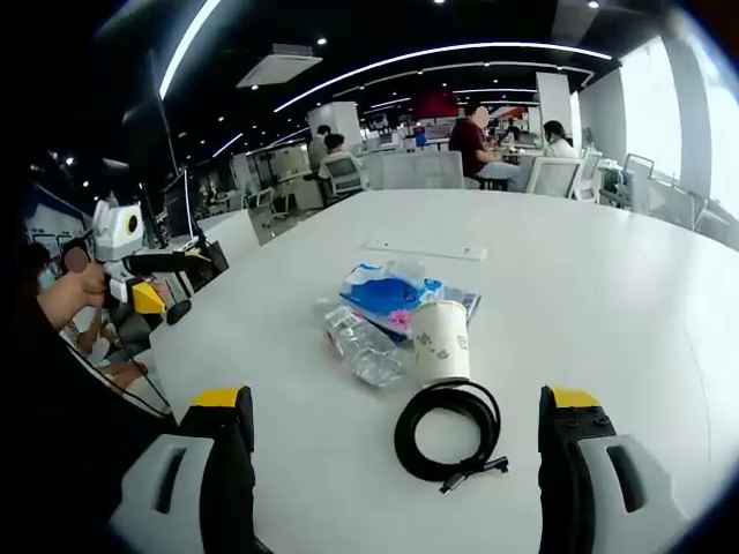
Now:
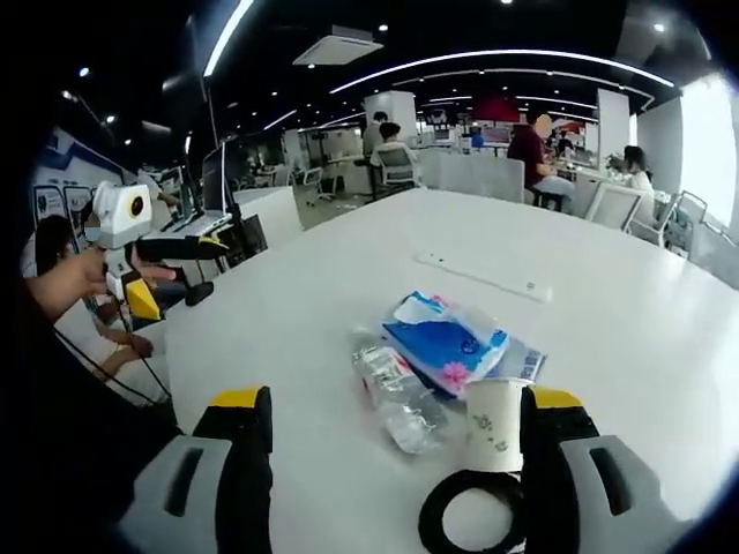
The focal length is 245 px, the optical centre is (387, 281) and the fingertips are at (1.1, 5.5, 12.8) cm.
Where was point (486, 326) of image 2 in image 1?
[418, 273]
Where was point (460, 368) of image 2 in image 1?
[404, 313]
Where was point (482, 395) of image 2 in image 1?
[419, 319]
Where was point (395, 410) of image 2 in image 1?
[355, 352]
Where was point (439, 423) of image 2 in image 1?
[396, 359]
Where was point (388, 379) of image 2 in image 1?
[346, 326]
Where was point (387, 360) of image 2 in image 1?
[344, 314]
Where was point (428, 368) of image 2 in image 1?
[378, 317]
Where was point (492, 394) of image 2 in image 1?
[426, 315]
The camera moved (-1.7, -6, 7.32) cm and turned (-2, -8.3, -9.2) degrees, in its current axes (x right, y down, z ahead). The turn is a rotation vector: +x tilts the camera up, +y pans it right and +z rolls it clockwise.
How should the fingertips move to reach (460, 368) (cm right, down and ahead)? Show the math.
Match in image 1: (404, 313)
Lens distortion: too large to triangulate
Depth: about 25.1 cm
Right of the camera: about 8.0 cm
Down from the camera: about 9.8 cm
From the fingertips = (right, down, depth) - fingertips = (8.0, 9.8, 25.1) - (1.1, 5.5, 12.8) = (6.9, 4.3, 12.3) cm
Between the fingers? no
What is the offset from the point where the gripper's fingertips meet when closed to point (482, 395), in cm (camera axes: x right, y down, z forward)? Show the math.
Match in image 1: (419, 319)
Lens distortion: too large to triangulate
Depth: about 18.1 cm
Right of the camera: about 8.0 cm
Down from the camera: about 9.7 cm
From the fingertips = (right, down, depth) - fingertips = (8.0, 9.7, 18.1) - (1.1, 5.5, 12.8) = (6.9, 4.2, 5.3) cm
Between the fingers? no
